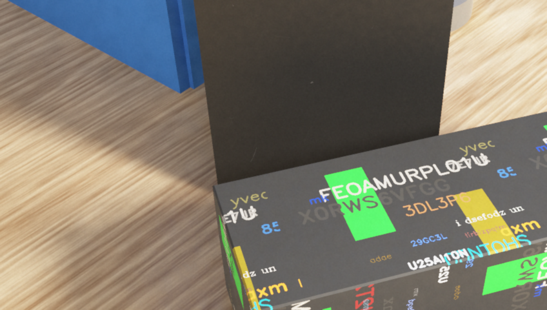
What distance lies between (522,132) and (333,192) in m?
0.091

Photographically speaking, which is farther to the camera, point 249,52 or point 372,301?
point 249,52

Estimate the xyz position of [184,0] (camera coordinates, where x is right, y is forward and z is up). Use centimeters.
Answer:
(-5.2, 46.3, 8.9)

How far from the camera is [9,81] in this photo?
1.708 feet

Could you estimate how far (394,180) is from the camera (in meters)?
0.335

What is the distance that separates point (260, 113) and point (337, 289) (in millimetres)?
128

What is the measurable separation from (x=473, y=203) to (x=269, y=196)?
0.271ft

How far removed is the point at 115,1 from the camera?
49.6cm

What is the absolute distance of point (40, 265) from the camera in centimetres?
39.9

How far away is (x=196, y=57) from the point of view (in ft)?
1.616

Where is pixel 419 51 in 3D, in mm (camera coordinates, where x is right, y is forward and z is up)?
(68, 375, 48)

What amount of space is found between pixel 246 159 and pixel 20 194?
128mm

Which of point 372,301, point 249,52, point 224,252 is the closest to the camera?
point 372,301

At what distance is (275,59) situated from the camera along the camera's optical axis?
0.375 metres

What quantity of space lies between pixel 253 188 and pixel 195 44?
0.578ft

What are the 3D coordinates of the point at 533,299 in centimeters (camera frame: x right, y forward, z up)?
(10.7, 33.1, -6.0)

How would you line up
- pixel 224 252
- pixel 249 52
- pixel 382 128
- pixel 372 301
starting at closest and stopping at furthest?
pixel 372 301 → pixel 224 252 → pixel 249 52 → pixel 382 128

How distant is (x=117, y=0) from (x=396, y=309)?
0.918 ft

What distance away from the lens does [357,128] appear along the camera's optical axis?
0.404 meters

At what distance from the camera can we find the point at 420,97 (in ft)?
1.289

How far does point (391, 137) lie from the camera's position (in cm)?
40.9

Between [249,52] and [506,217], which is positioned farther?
[249,52]
